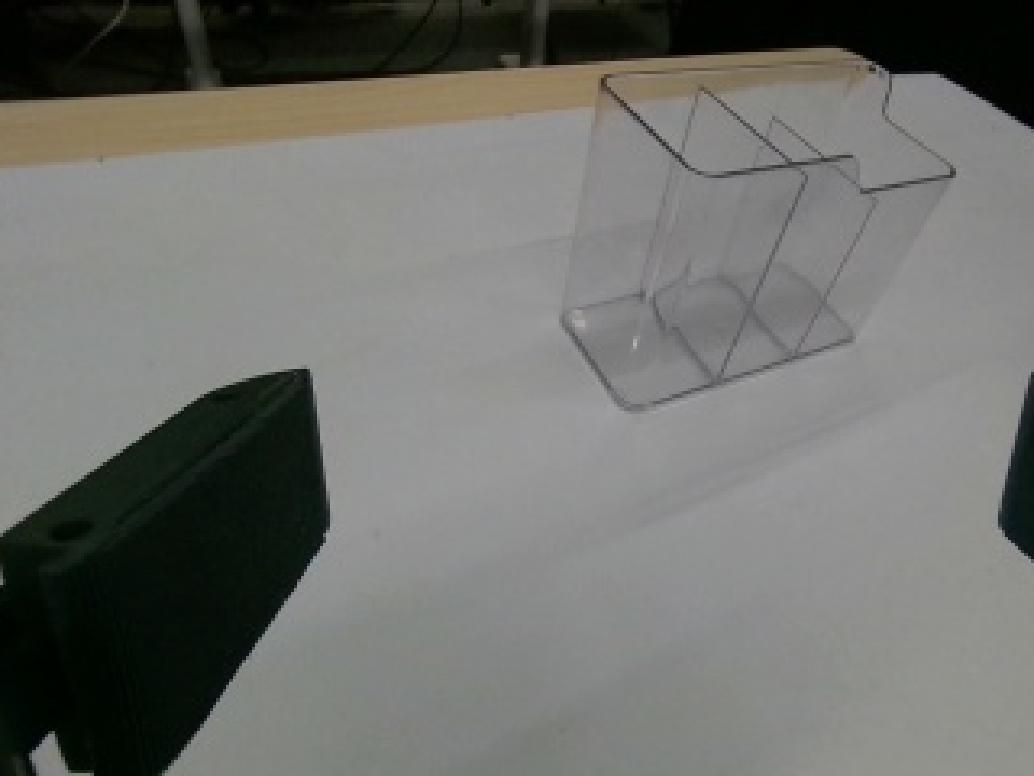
Prompt: Set the gripper width for the organiser located at (760, 185): how wide is it? Tell me briefly.
Response: That'd be about 133mm.

